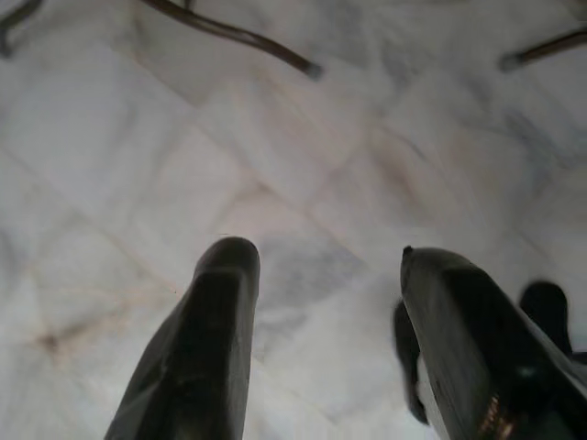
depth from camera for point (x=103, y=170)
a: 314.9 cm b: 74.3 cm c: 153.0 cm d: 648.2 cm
b
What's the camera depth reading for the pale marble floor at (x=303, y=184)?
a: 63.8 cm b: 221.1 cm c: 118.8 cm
a
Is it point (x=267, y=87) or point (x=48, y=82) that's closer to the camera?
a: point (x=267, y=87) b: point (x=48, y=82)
a
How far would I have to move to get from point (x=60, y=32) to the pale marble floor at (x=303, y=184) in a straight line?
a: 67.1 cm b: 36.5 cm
a
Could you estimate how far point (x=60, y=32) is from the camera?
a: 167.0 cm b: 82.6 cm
b
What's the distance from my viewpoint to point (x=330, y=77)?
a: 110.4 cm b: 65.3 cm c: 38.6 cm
b
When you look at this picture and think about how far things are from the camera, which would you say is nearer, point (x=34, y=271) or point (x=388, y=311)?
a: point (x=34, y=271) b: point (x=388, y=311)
b
